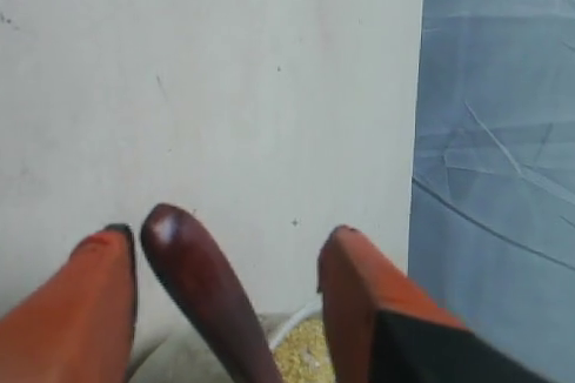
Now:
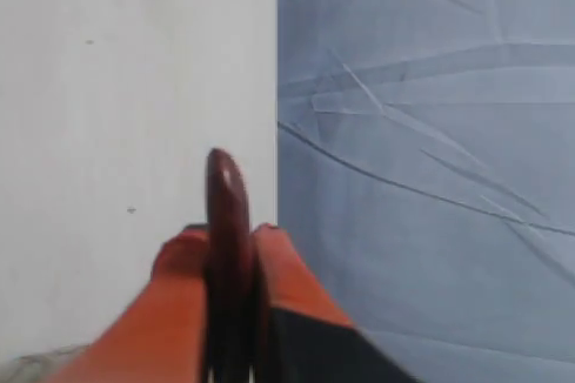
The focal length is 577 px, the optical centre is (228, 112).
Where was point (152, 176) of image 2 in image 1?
[311, 197]
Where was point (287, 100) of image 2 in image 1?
[417, 153]
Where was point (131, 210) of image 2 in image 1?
[294, 223]
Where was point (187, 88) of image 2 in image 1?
[343, 122]
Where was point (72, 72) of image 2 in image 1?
[265, 92]
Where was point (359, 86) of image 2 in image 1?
[496, 145]
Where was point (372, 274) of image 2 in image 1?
[500, 343]
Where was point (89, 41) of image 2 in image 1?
[279, 68]
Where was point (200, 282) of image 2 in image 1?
on the gripper
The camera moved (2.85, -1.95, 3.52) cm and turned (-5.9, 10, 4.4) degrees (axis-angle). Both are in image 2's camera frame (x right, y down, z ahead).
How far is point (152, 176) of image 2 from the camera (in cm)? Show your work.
Match in image 1: (311, 197)
Lens distortion: small
Corrected for the turn = (311, 197) rotated by (5.9, -10, -4.4) degrees = (213, 134)
Parallax in x = 213 - 152 = 61 px
Pixels from centre = 213 - 228 = -15 px
Depth = (focal length * move right - pixels from centre * move ahead) / parallax = (577 * 2.85 - (-15) * 3.52) / 61 = (1644.45 - (-52.8)) / 61 = 1697.25 / 61 = 27.8 cm
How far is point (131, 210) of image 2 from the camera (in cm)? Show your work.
Match in image 1: (294, 223)
Lens distortion: small
Corrected for the turn = (294, 223) rotated by (5.9, -10, -4.4) degrees = (199, 160)
Parallax in x = 199 - 131 = 68 px
Pixels from centre = 199 - 228 = -29 px
Depth = (focal length * move right - pixels from centre * move ahead) / parallax = (577 * 2.85 - (-29) * 3.52) / 68 = (1644.45 - (-102.08)) / 68 = 1746.53 / 68 = 25.7 cm
